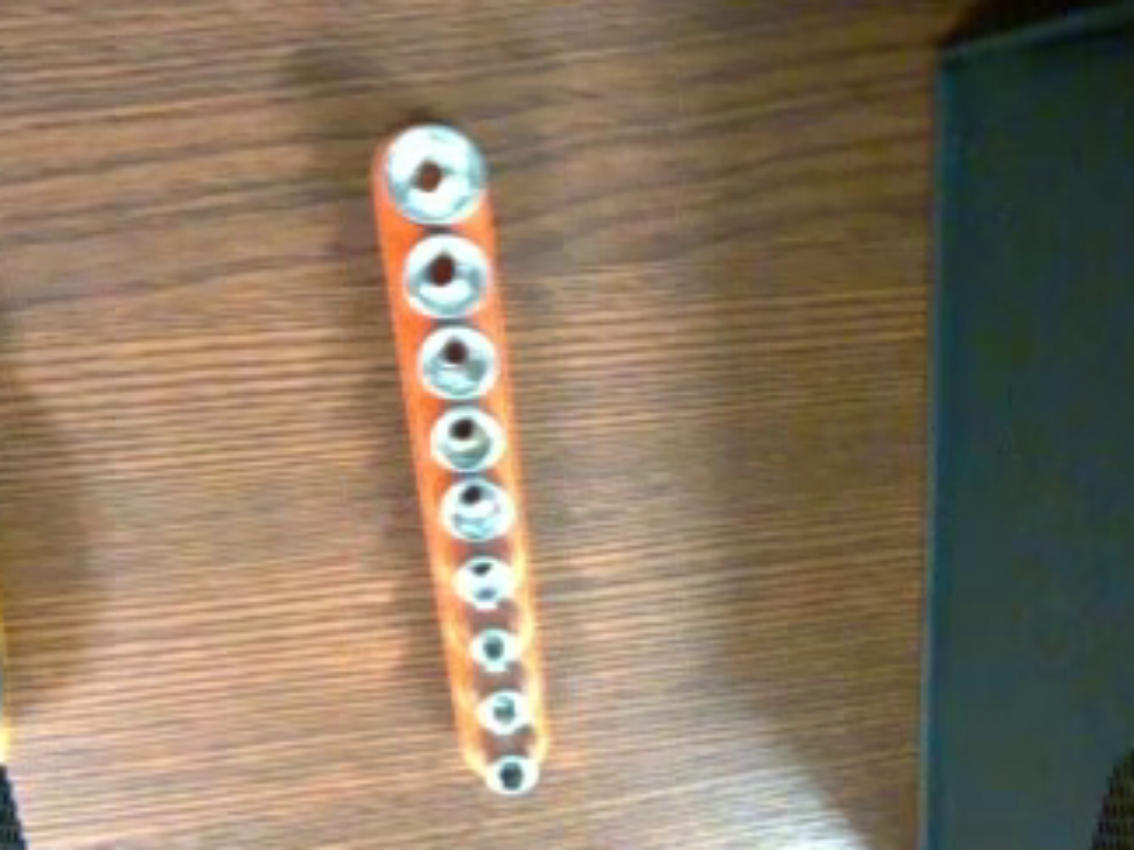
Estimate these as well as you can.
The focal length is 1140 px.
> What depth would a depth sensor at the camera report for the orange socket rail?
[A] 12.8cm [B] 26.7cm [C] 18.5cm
[C]
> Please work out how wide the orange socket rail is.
1.8cm
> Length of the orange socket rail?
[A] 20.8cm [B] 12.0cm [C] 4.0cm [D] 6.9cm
[B]
